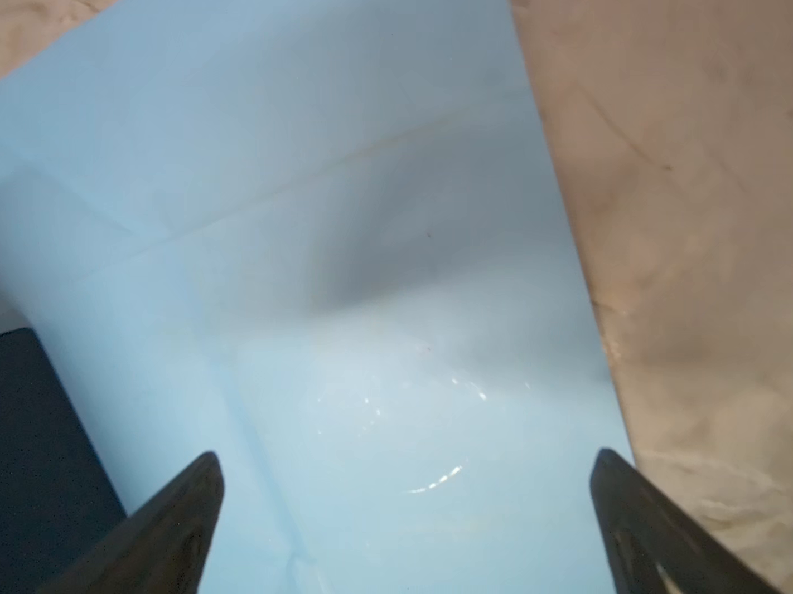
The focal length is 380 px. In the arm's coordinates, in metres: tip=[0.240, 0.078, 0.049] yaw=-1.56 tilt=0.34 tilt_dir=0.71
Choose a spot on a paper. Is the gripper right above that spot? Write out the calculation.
Paper: at (250, 195)
Where the gripper would land: (428, 389)
Gap right in the picture ≈ -0.060 m
Gap up in the picture ≈ 0.061 m
Picture right, in the arm's axes = (cos(yaw), sin(yaw)) = (cos(-1.56), sin(-1.56)) = (0.011, -1.000)
Picture up, in the arm's axes = (-sin(yaw), cos(yaw)) = (1.000, 0.011)
Move = gap right × picture right + gap up × picture up = -0.060 × (0.011, -1.000) + 0.061 × (1.000, 0.011) = (0.060, 0.061) m
Goal = tip + move = (0.240, 0.078) + (0.060, 0.061) = (0.300, 0.139) m
Distance to move = √(0.060² + 0.061²) = 0.086 m
Lined up (within 0.02 m)? 0.086 ≥ 0.02, so no
